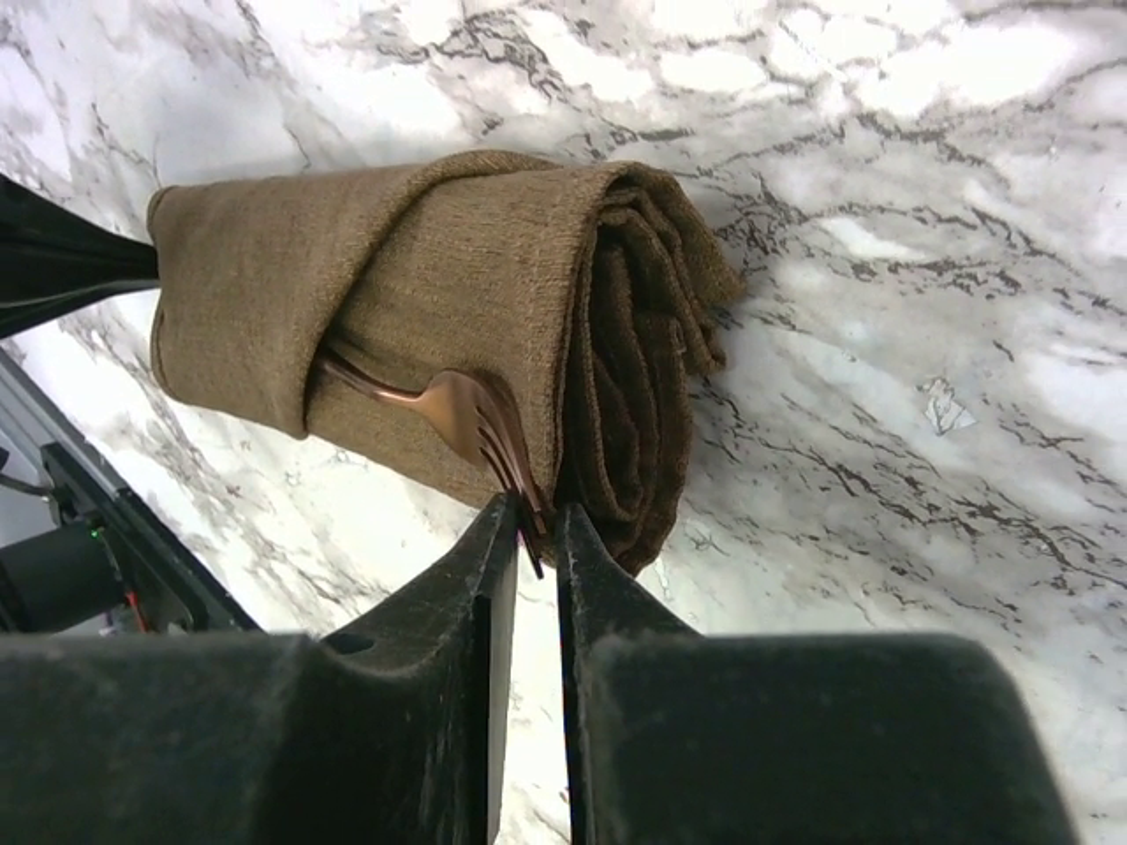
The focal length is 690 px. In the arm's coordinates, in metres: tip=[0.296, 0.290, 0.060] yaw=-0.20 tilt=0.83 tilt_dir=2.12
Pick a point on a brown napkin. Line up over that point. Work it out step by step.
Brown napkin: pixel (550, 277)
Going straight down, the gripper lands at: (542, 517)
Gap right in the picture ≈ 0.000 m
Gap up in the picture ≈ 0.050 m
Picture right, in the arm's axes = (cos(yaw), sin(yaw)) = (cos(-0.20), sin(-0.20)) = (0.980, -0.199)
Picture up, in the arm's axes = (-sin(yaw), cos(yaw)) = (0.199, 0.980)
Move = gap right * picture right + gap up * picture up = 0.000 * (0.980, -0.199) + 0.050 * (0.199, 0.980) = (0.010, 0.049) m
New position = tip + move = (0.296, 0.290) + (0.010, 0.049) = (0.306, 0.339) m
Distance to move = sqrt(0.010^2 + 0.049^2) = 0.050 m
Lined up before the move (within 0.02 m)? 0.050 >= 0.02, so no
